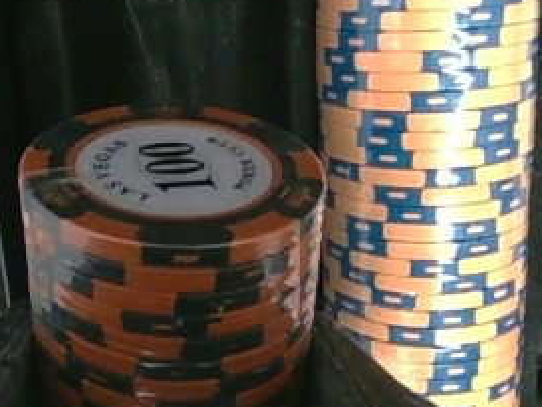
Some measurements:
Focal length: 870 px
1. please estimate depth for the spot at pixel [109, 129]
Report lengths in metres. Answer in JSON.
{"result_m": 0.120}
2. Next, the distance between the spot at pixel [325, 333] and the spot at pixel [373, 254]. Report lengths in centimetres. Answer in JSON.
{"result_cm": 3.7}
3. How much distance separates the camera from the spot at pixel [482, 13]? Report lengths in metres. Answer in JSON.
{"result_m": 0.145}
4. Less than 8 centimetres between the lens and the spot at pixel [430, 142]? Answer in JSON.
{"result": false}
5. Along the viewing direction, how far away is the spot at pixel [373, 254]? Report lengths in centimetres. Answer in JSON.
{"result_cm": 16.0}
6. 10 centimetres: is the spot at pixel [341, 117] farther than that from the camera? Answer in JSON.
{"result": true}
